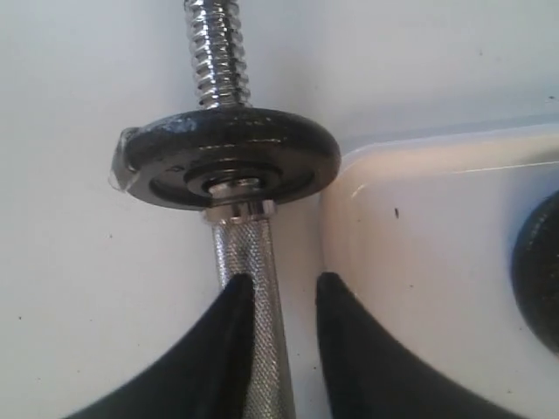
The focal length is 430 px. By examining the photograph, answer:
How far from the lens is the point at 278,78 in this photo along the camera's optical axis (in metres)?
0.228

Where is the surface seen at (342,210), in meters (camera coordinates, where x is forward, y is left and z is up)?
(0.217, -0.033, -0.010)

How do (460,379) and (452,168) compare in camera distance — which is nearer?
(460,379)

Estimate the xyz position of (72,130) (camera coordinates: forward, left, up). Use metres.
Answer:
(0.241, 0.114, 0.033)

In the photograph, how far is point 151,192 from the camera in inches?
6.87

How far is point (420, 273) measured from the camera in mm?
212

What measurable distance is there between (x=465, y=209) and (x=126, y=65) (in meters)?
0.196

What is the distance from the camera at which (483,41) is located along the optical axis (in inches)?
8.44

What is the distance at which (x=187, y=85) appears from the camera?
234 mm

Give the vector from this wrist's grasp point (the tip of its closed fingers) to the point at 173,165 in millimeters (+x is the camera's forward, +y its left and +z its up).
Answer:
(31, 38, 41)

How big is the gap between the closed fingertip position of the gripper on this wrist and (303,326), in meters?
0.107

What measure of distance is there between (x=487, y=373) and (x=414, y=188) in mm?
152

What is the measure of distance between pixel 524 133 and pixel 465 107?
30mm

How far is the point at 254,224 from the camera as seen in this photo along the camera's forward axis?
0.172m

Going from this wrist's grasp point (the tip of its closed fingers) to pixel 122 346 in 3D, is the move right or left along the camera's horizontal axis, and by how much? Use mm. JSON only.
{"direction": "left", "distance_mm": 30}

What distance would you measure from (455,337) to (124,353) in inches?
2.42

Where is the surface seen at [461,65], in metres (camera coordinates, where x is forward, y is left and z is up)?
(0.215, -0.091, 0.062)

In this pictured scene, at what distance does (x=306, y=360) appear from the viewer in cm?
21.8

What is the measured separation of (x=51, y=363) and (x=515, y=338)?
0.235m

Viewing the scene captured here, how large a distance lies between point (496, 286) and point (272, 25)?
17.4 centimetres

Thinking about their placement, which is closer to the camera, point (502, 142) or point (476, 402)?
point (476, 402)

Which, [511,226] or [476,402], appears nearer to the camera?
[476,402]

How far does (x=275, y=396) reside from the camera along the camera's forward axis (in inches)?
6.37

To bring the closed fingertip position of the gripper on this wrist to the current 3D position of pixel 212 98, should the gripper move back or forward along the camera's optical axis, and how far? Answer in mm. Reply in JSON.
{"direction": "forward", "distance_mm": 54}

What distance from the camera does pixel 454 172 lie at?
0.214m
